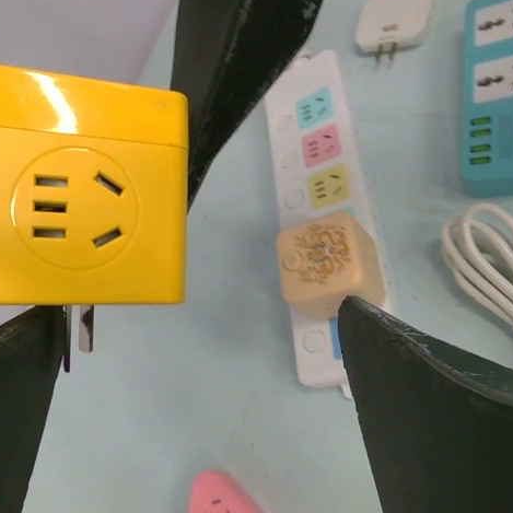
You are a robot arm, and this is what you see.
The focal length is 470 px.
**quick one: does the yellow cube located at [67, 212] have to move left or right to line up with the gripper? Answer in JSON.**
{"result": "right"}

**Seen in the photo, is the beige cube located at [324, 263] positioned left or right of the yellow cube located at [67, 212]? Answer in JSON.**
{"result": "right"}

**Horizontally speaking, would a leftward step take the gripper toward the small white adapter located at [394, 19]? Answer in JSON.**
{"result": false}

